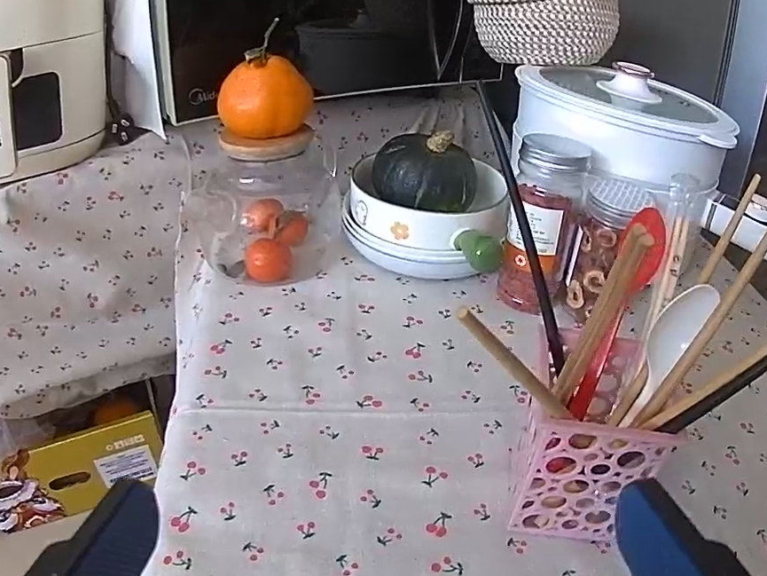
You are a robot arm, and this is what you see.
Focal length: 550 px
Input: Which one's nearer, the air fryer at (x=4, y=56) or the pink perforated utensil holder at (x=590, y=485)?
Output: the pink perforated utensil holder
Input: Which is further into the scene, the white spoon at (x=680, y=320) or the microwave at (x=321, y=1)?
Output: the microwave
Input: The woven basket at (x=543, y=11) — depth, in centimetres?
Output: roughly 45.5 cm
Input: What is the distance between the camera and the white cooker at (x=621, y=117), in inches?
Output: roughly 15.4 in
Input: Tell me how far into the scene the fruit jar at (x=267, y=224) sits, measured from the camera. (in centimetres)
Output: roughly 47.6 cm
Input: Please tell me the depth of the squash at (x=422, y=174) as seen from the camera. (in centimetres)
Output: roughly 46.5 cm
